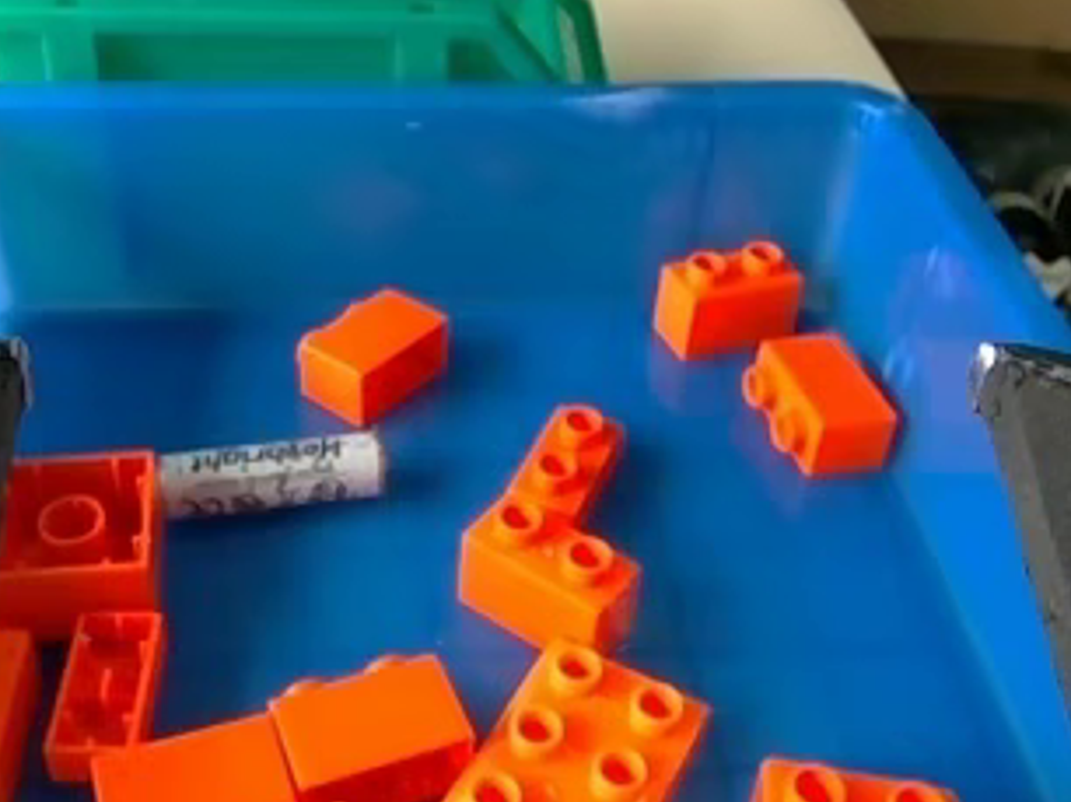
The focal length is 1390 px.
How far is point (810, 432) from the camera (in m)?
0.294
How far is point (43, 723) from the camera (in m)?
0.238
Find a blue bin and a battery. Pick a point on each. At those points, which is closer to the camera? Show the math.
Blue bin: at (155, 232), depth ≈ 33.1 cm
Battery: at (334, 467), depth ≈ 27.7 cm
Compare the depths: 27.7 < 33.1
Closer: battery
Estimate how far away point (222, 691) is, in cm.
24.6
